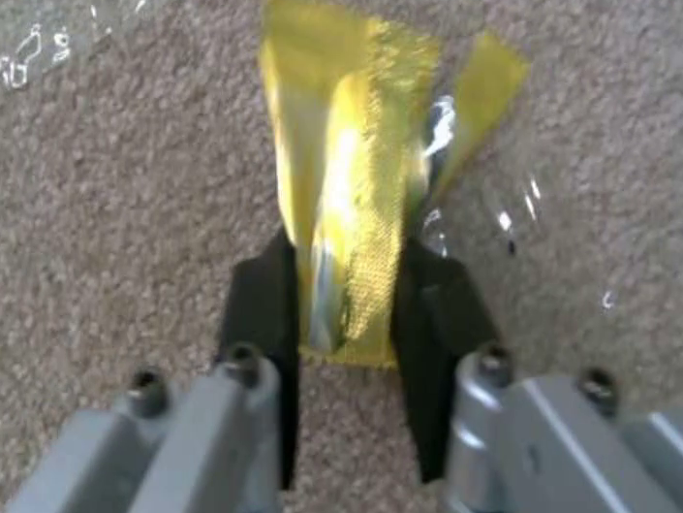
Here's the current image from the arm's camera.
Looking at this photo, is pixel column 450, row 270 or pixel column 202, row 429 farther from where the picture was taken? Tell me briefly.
Pixel column 450, row 270 is the more distant one.
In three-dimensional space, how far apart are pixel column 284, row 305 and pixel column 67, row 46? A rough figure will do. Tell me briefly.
That's roughly 11 centimetres.
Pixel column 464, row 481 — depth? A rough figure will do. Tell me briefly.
9 centimetres from the camera.
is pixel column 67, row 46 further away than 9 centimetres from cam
Yes
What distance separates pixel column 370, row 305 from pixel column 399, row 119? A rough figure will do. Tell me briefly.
My estimate is 4 centimetres.
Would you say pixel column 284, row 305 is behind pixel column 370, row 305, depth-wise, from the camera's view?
No
